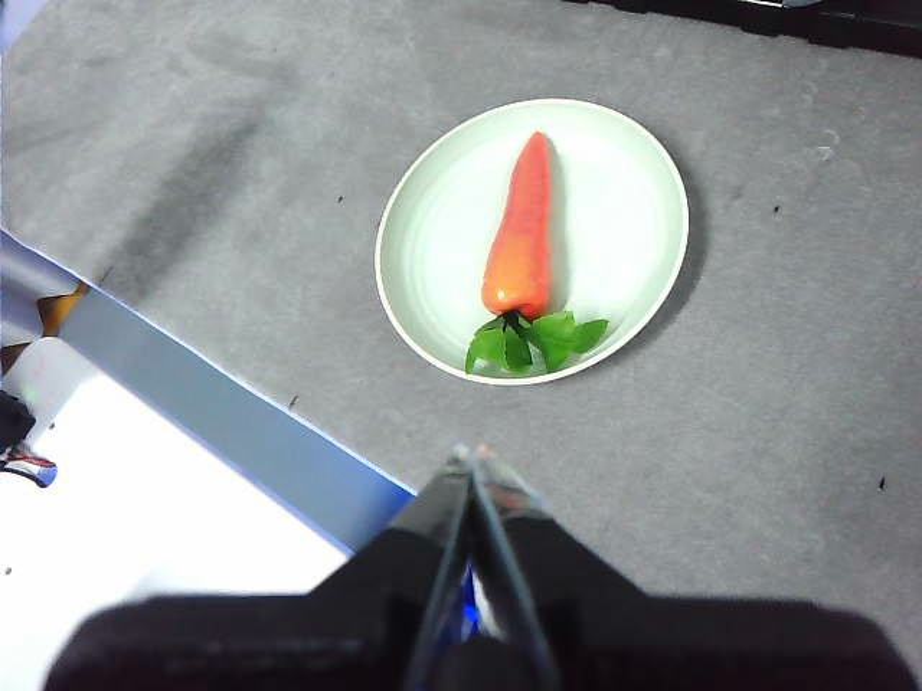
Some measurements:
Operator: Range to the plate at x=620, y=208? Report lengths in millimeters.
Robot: 419
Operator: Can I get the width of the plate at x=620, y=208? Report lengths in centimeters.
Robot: 19.9
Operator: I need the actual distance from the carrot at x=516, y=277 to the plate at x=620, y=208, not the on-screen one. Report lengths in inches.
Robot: 3.6
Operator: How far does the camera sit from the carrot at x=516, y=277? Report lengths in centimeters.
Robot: 38.3
